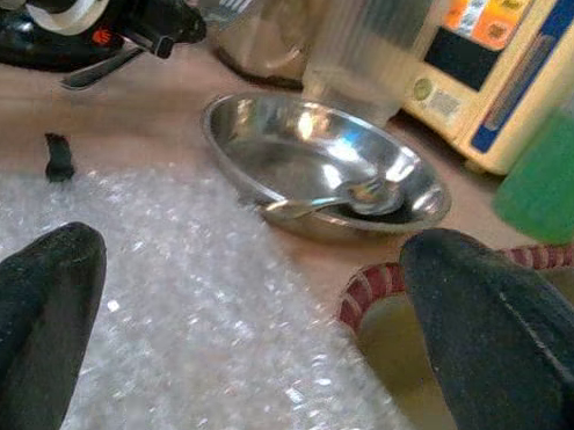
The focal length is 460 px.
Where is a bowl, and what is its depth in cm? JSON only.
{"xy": [325, 166], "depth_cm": 34.4}
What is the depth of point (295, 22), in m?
0.42
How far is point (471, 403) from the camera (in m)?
0.08
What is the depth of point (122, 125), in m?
0.32
